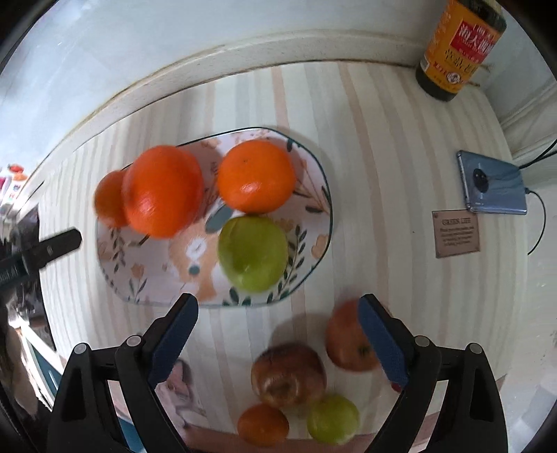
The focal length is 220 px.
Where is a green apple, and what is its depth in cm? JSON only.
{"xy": [252, 253], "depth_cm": 14.4}
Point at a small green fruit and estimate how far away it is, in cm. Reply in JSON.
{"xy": [332, 418], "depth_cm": 14.1}
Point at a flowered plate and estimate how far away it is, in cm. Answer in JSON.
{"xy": [313, 216], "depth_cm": 17.6}
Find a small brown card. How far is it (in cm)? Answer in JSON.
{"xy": [456, 233], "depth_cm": 17.1}
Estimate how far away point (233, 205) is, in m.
0.160
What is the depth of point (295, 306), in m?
0.193
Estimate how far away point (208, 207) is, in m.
0.202
